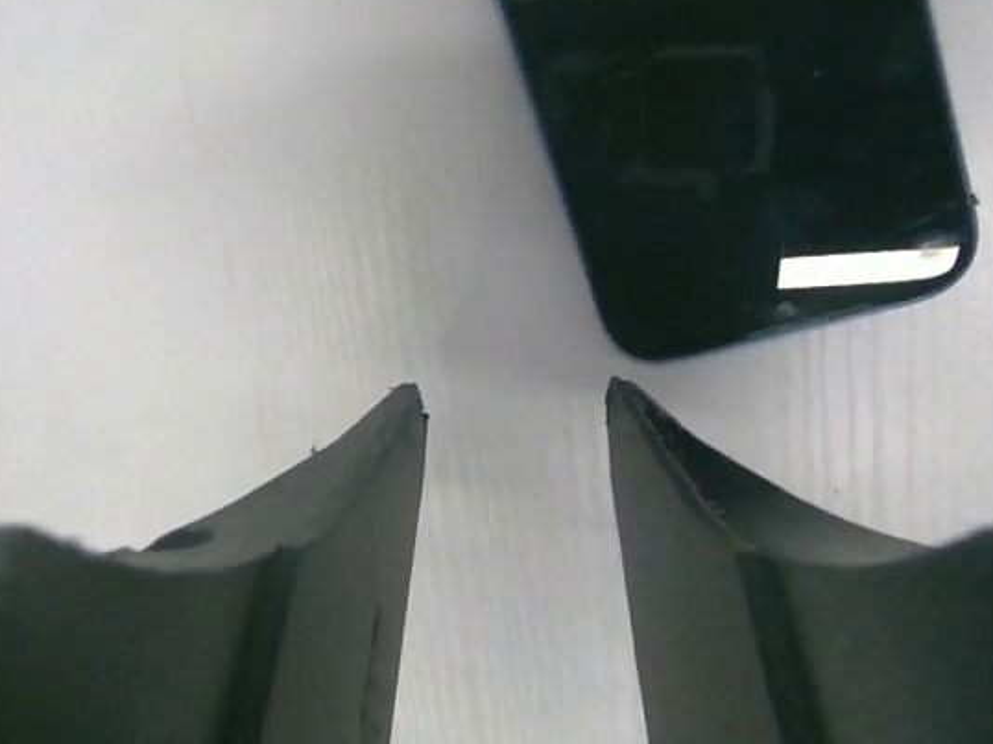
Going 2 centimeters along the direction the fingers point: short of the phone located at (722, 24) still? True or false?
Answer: True.
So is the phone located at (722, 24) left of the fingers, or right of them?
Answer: Going by the photo, right.
